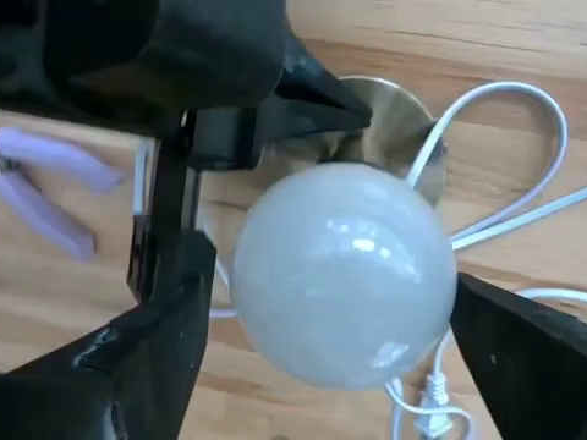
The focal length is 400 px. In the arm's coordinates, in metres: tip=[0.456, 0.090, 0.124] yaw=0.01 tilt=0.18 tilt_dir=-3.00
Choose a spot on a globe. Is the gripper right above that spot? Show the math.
Globe: pixel (338, 271)
Where the gripper would land: (328, 288)
Gap right in the picture ≈ 0.003 m
Gap up in the picture ≈ 0.014 m
Picture right, in the arm's axes = (cos(yaw), sin(yaw)) = (cos(0.01), sin(0.01)) = (1.000, 0.010)
Picture up, in the arm's axes = (-sin(yaw), cos(yaw)) = (-0.010, 1.000)
Move = gap right × picture right + gap up × picture up = 0.003 × (1.000, 0.010) + 0.014 × (-0.010, 1.000) = (0.003, 0.014) m
Goal = tip + move = (0.456, 0.090) + (0.003, 0.014) = (0.459, 0.104) m
Distance to move = √(0.003² + 0.014²) = 0.014 m
Lined up (within 0.02 m)? 0.014 < 0.02, so yes
